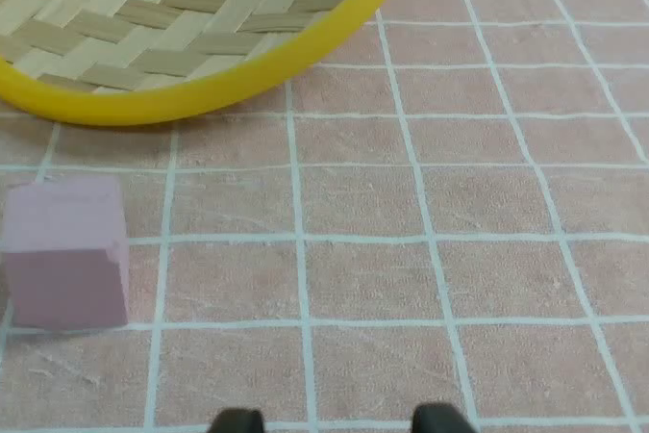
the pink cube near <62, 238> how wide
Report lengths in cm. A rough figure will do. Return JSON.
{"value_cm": 4}

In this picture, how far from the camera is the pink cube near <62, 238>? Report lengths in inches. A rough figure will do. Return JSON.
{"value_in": 10}

